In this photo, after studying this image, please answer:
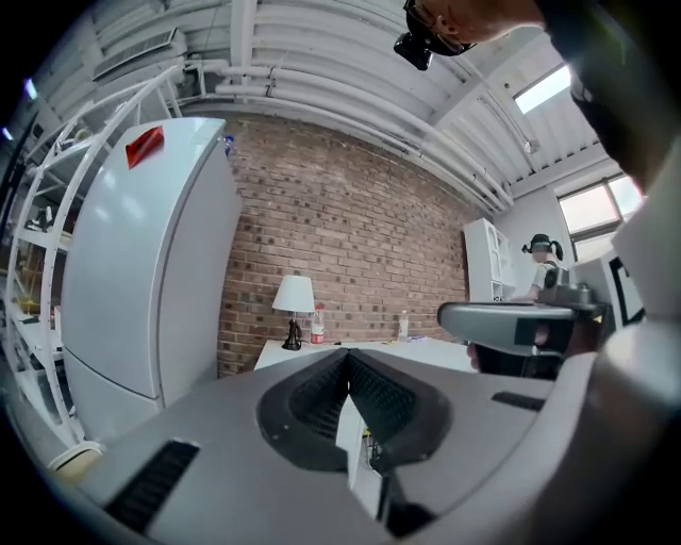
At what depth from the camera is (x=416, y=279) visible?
1.238 m

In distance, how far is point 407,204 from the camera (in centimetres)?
133.5

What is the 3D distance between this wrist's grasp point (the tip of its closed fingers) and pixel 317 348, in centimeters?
76.3

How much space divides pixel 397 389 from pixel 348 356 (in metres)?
0.047

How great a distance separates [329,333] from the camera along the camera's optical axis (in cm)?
94.1

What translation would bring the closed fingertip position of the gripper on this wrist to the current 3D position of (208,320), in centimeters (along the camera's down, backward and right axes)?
(16.9, -47.2, -60.7)

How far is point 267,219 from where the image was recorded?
3.014ft

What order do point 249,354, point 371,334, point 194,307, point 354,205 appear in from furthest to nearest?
1. point 354,205
2. point 371,334
3. point 249,354
4. point 194,307

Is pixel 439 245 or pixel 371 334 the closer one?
pixel 371 334

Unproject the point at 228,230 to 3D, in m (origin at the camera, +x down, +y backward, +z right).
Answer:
(-0.204, -0.697, -0.569)

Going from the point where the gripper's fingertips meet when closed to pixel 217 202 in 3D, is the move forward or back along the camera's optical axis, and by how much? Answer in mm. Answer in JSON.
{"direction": "forward", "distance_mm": 408}

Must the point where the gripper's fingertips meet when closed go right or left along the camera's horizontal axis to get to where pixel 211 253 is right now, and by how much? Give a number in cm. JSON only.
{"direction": "left", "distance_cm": 54.8}

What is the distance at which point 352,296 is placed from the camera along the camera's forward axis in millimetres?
1031

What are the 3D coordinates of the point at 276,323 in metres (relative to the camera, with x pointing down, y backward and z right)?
(0.294, -0.851, -0.373)

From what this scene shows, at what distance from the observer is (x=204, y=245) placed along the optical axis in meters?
0.492

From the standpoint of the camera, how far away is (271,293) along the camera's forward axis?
34.23 inches

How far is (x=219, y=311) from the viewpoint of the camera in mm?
755

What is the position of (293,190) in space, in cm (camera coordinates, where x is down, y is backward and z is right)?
(-55.1, -100.1, -33.2)

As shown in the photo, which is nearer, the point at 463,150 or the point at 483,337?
the point at 483,337

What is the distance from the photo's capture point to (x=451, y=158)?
52.98 inches

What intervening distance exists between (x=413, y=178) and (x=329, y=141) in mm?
903

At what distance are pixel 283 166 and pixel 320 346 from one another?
3.978ft

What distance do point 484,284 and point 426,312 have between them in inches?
27.90

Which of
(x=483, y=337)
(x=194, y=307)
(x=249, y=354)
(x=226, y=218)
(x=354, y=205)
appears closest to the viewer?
(x=483, y=337)

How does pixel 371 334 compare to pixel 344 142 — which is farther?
pixel 344 142

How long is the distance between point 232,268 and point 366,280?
83.5 cm

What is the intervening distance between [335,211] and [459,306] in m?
1.077
